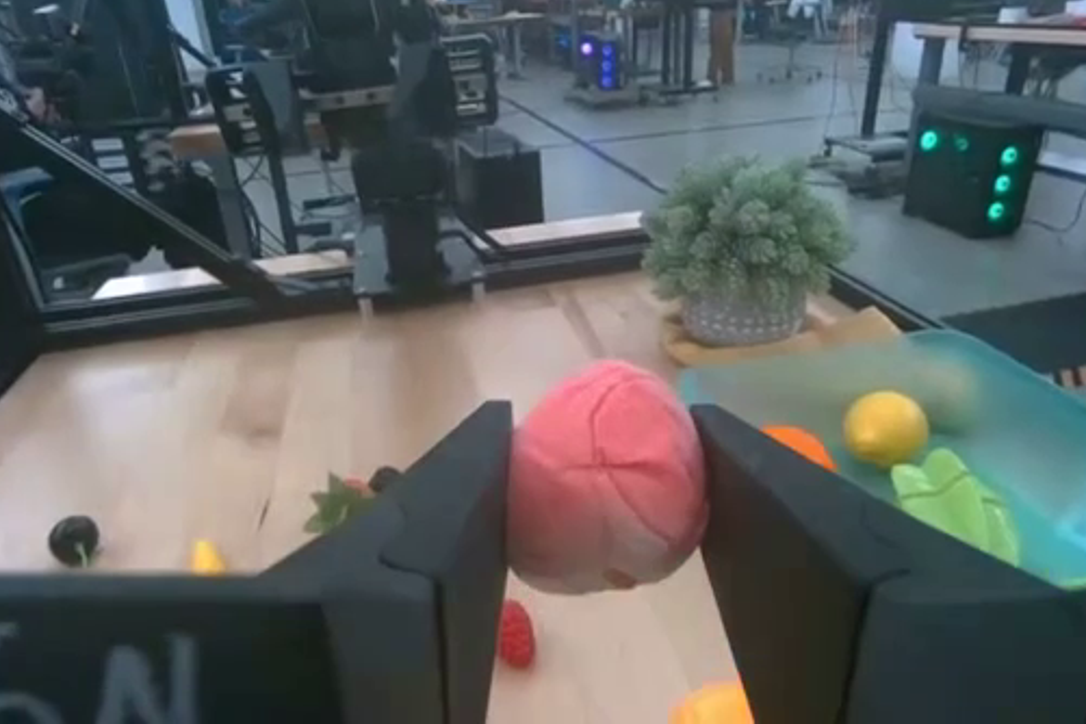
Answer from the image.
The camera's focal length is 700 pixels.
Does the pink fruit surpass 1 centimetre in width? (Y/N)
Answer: Y
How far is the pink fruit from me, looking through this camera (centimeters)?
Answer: 8.8 centimetres
